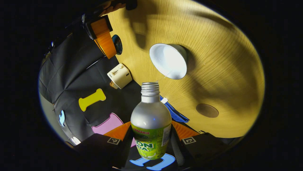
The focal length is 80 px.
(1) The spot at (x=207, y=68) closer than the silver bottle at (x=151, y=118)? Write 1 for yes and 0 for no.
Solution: 0
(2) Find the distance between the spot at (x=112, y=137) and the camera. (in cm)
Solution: approximately 7.2 cm
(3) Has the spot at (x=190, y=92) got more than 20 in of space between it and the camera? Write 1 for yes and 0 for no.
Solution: 0
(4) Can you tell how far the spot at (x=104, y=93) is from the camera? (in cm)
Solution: approximately 52.4 cm
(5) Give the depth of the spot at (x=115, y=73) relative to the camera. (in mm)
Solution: approximately 488 mm
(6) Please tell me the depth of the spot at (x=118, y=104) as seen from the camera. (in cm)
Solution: approximately 49.9 cm
